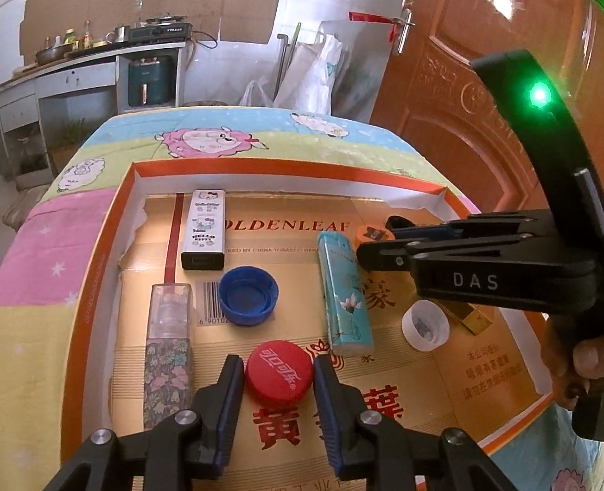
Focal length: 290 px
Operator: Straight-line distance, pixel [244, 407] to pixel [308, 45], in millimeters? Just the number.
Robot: 1618
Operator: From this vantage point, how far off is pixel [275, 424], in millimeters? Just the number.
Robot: 106
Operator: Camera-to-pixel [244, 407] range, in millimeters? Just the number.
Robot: 109
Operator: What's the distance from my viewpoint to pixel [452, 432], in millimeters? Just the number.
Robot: 62
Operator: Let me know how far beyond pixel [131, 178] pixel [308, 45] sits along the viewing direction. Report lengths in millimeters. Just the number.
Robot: 1069
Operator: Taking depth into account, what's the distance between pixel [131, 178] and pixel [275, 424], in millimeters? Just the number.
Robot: 187
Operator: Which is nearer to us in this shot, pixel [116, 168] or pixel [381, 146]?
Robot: pixel [116, 168]
